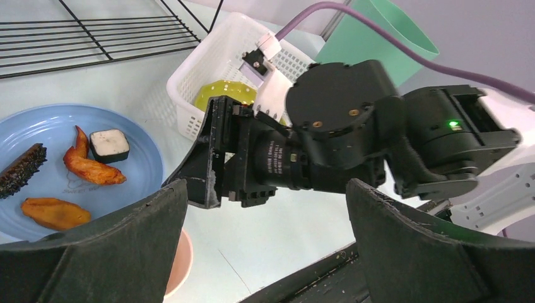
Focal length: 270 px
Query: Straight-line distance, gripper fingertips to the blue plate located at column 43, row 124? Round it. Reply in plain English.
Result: Distance from the claw tips to the blue plate is estimated at 36 centimetres.
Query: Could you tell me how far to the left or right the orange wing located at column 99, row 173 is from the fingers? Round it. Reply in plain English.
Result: The side-to-side move that centers the gripper on the orange wing located at column 99, row 173 is 21 centimetres left.
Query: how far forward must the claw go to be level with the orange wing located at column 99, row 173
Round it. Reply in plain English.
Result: Counting only the direction the gripper points, the orange wing located at column 99, row 173 is ahead of the jaw tips by 11 centimetres.
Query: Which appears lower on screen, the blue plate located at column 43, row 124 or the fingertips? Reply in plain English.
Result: The fingertips are lower in the photo.
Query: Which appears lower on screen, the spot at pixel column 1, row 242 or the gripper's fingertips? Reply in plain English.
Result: The spot at pixel column 1, row 242 is lower in the photo.
